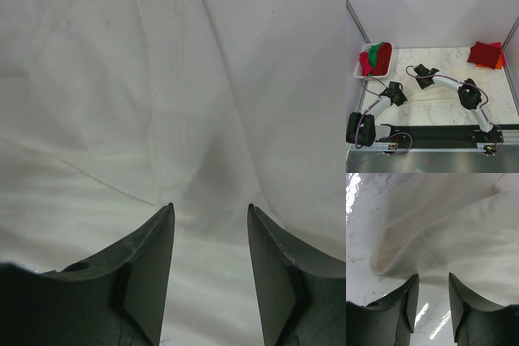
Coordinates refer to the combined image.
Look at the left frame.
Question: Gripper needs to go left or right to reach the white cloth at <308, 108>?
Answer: right

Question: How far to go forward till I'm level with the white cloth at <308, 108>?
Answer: 5.9 centimetres

